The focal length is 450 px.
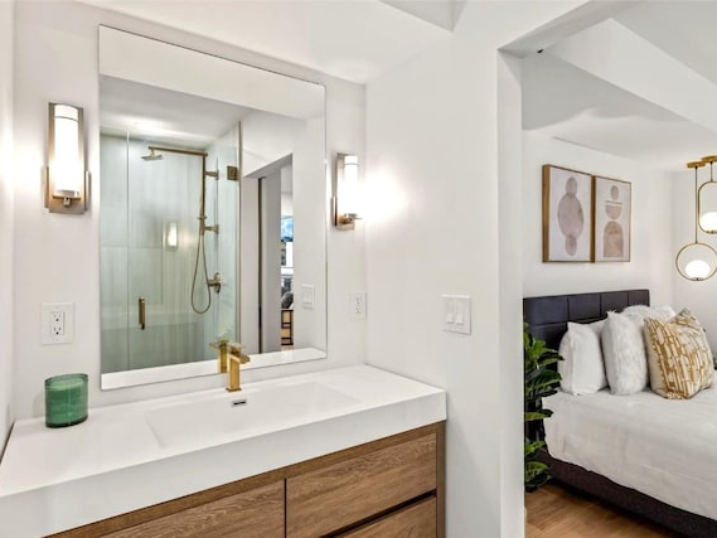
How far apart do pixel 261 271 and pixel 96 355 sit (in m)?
0.62

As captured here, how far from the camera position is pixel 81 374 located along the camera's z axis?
129 cm

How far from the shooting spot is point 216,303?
5.40 feet

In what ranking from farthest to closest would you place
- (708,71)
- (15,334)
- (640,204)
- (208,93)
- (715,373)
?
1. (640,204)
2. (715,373)
3. (708,71)
4. (208,93)
5. (15,334)

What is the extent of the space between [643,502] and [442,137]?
2.05 metres

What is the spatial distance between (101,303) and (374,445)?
946 mm

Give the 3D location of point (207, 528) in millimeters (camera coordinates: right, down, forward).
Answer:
(-355, 611, 1061)

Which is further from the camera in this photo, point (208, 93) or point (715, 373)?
point (715, 373)

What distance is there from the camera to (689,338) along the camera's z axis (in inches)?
106

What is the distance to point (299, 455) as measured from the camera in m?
1.19

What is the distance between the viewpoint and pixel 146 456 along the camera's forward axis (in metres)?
1.01

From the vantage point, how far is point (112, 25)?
1417mm

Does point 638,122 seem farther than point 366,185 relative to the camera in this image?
Yes

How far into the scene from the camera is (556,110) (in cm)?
248

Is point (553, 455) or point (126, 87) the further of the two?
point (553, 455)

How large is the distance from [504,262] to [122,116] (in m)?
1.30

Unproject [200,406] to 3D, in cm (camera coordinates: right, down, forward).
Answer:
(-50, 44, 144)

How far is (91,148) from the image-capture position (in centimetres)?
138

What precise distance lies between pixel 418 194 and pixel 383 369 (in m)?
0.73

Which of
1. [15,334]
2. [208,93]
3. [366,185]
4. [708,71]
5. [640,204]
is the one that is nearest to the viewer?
[15,334]

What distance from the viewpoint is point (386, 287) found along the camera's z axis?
1.85 meters

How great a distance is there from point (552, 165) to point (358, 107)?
174 cm

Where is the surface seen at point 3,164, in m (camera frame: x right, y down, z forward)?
(-0.85, -0.25, 1.09)
